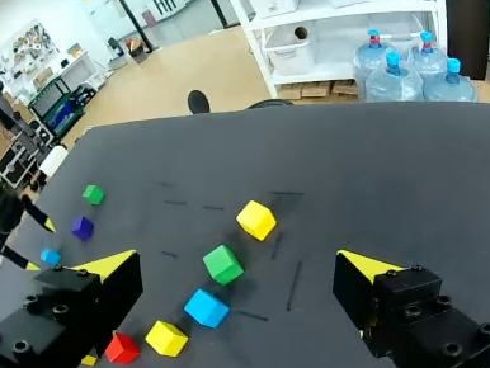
If I push the small purple cube located at column 81, row 226 from its left side, will it move away from the centre or toward the centre of the photo? toward the centre
Tracing a straight line with your finger from the small purple cube located at column 81, row 226 toward the green cube located at column 222, row 265, do you move left or right? right
Under the convention that brightness falls off with distance from the lens in a depth image, which object shows up more brightly, the small purple cube located at column 81, row 226 or the blue cube located at column 203, row 306? the blue cube
Subtracting the camera distance of the small purple cube located at column 81, row 226 from that of the green cube located at column 222, row 265, is the result positive or negative? negative
